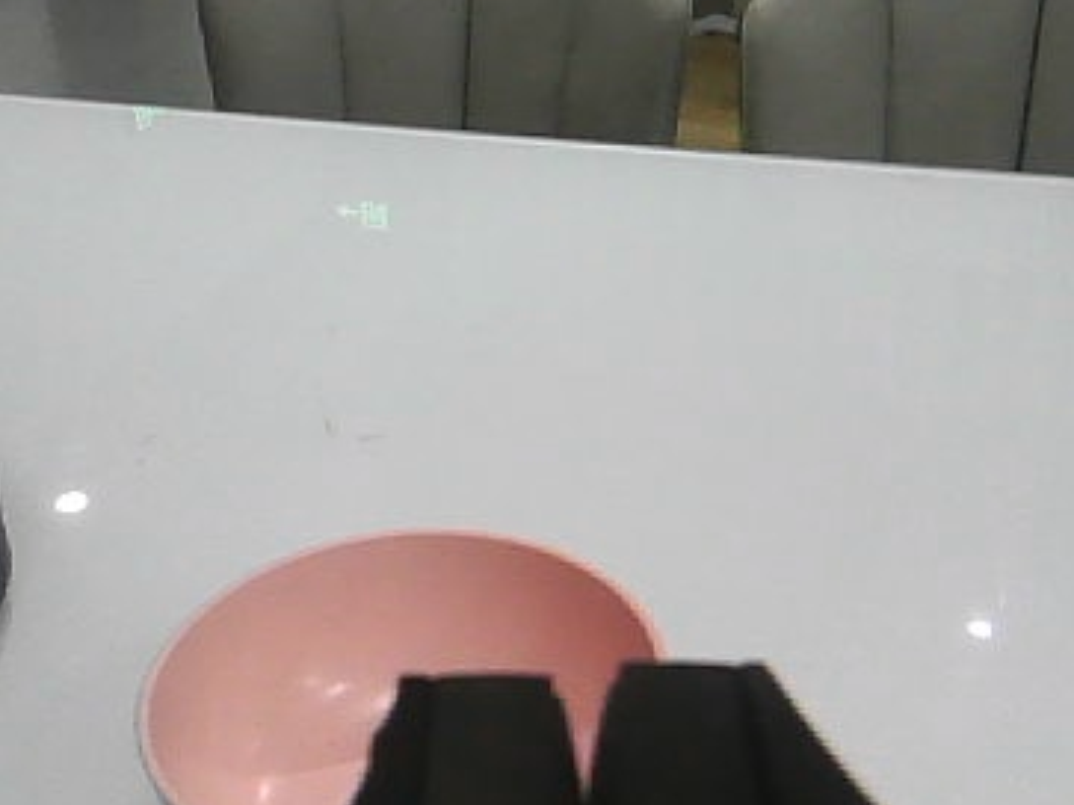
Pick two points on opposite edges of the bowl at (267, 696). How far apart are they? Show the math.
True size ≈ 13.1 cm
Opposite edges: (154, 783), (614, 587)
Size in the image = sqrt((614 - 154)^2 + (783 - 587)^2) = 500 px
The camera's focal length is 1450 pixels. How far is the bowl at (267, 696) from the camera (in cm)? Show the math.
Depth = focal length * true size / size in the image = 1450 * 13.1 / 500 = 38.0 cm
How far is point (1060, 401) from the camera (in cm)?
61.5
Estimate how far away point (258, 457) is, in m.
0.58
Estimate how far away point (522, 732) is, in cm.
10.8
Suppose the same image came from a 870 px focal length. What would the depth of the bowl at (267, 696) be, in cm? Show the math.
Depth = focal length * true size / size in the image = 870 * 13.1 / 500 = 22.8 cm
